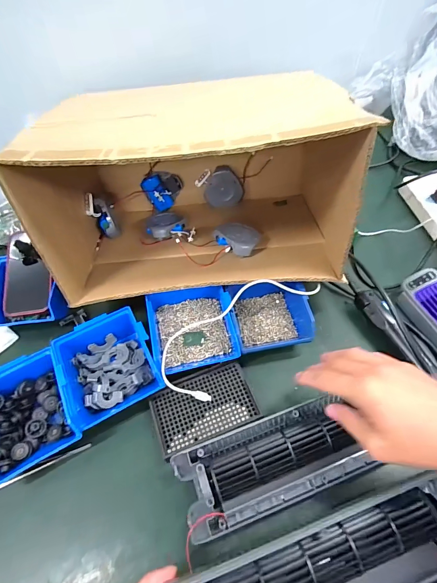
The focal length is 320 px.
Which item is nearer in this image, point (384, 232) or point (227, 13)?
point (384, 232)

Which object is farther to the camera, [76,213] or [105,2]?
[105,2]

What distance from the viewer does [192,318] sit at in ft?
1.64

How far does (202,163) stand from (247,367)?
413mm

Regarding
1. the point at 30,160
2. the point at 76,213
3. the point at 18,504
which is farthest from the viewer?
the point at 76,213

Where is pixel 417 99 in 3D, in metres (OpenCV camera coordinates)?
(0.421, -0.405, 0.674)

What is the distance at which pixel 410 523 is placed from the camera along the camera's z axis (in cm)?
30.6

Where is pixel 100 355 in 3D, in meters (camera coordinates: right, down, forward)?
(-0.178, 0.097, 0.482)

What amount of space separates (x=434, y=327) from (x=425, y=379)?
9.64 inches

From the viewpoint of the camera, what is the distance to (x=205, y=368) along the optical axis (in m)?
0.46

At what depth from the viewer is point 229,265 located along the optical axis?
53.4 cm

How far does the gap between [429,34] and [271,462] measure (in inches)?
33.83

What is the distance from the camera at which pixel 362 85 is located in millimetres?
792

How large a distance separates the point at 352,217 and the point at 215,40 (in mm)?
731

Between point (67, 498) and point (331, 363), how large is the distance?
0.38 metres

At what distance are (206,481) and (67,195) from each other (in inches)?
17.96

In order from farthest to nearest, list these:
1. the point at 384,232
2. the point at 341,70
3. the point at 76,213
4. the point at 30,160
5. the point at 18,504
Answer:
the point at 341,70, the point at 384,232, the point at 76,213, the point at 18,504, the point at 30,160

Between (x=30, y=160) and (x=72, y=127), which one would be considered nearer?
(x=30, y=160)

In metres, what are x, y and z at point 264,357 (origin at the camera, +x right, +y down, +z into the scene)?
(0.069, 0.099, 0.474)

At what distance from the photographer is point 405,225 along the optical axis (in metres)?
0.67

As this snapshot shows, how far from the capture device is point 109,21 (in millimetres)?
802

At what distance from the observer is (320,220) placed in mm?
580

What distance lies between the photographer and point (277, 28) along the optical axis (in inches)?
30.97
